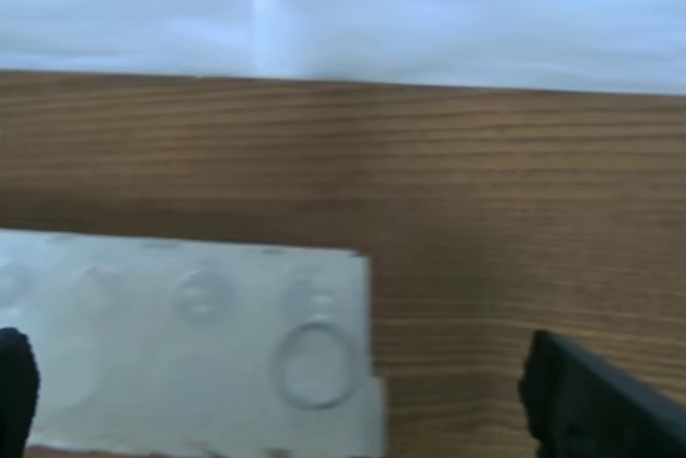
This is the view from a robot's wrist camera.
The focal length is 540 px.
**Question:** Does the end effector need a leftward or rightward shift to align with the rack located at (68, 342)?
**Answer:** Left.

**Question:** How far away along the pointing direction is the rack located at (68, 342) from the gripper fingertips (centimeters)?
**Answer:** 3.1 cm.

